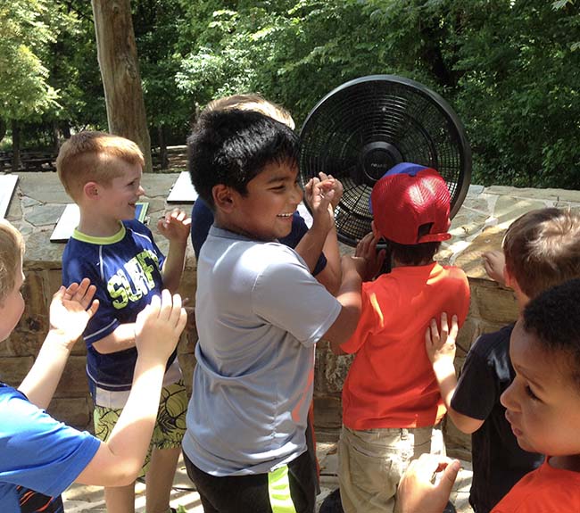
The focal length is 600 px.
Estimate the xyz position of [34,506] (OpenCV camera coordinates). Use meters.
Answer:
(-0.67, 0.66, 1.58)

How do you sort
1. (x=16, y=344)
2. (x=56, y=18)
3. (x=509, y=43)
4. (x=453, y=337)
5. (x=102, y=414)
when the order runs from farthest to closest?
(x=56, y=18) → (x=509, y=43) → (x=16, y=344) → (x=102, y=414) → (x=453, y=337)

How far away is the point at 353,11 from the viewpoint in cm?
995

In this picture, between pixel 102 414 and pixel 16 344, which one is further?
pixel 16 344

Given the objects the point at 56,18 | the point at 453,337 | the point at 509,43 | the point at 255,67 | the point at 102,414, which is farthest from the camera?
the point at 56,18

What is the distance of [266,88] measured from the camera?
11.9 m

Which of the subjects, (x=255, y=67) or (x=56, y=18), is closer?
(x=255, y=67)

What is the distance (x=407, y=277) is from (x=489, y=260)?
13.5 inches

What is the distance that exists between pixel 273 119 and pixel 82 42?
65.7ft

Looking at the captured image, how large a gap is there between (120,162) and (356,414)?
4.66 ft

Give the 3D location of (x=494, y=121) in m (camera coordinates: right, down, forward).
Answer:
(3.22, -2.12, 9.41)

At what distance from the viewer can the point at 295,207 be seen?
1840 mm

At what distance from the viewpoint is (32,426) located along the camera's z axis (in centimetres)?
135

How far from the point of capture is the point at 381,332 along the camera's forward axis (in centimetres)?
205

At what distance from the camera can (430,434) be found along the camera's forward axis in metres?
2.15

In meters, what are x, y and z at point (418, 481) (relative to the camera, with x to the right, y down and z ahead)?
(0.30, 0.52, 1.39)

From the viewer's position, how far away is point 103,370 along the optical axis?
251cm

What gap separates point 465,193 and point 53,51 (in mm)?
19620

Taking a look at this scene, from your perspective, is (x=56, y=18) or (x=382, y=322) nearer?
(x=382, y=322)

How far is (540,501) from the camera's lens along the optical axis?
1082 millimetres

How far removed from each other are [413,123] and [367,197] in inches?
13.2

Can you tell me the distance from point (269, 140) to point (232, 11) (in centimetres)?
1432

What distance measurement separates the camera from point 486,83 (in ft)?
31.6
